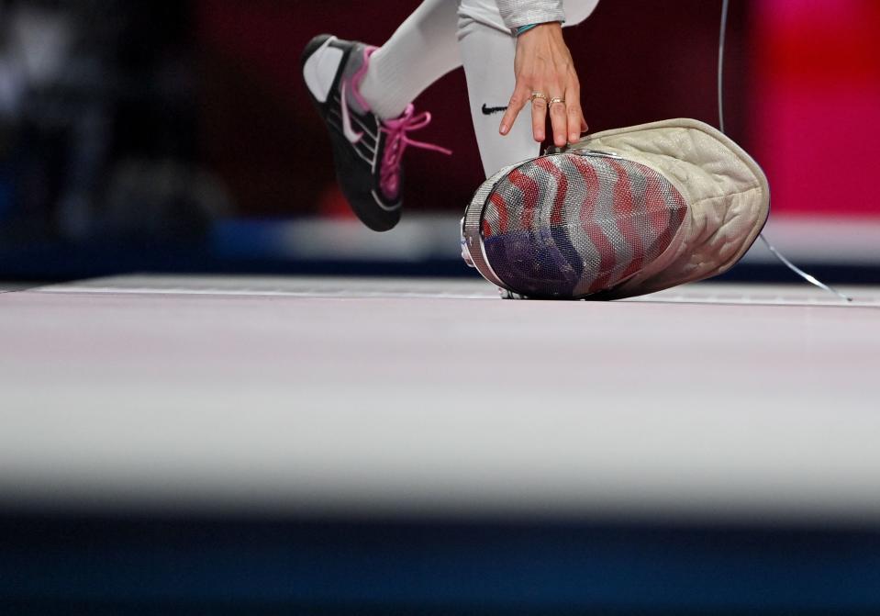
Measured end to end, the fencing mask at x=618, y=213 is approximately 1.1 ft.
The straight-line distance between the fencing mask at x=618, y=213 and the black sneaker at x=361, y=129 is 2.1 ft.
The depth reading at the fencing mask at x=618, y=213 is 5.7 ft.
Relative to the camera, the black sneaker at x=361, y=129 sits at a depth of 7.5 ft.
